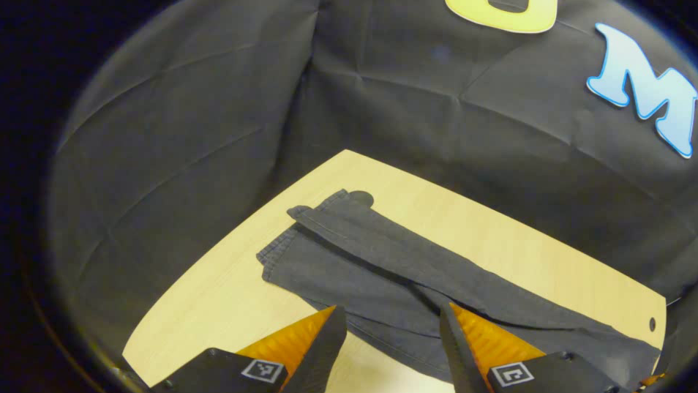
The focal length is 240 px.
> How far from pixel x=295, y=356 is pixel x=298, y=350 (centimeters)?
0.4 cm
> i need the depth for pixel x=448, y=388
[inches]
7.6 in
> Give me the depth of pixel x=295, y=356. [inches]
2.9 in
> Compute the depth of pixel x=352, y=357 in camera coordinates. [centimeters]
24.9 cm
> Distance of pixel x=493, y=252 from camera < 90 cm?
yes
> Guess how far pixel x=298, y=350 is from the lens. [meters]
0.079 m
